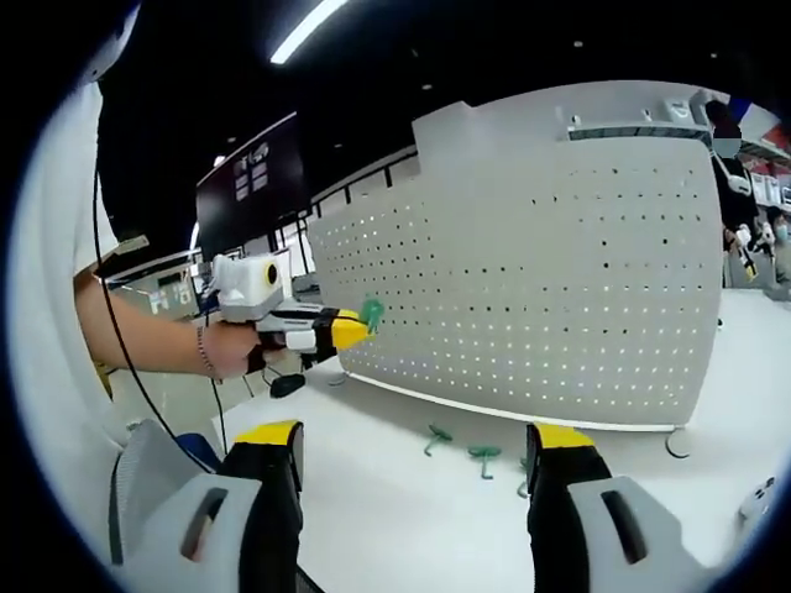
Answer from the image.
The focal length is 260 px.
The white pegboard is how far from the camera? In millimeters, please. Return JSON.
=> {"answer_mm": 254}
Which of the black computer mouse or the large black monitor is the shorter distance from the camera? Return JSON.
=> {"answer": "black computer mouse"}
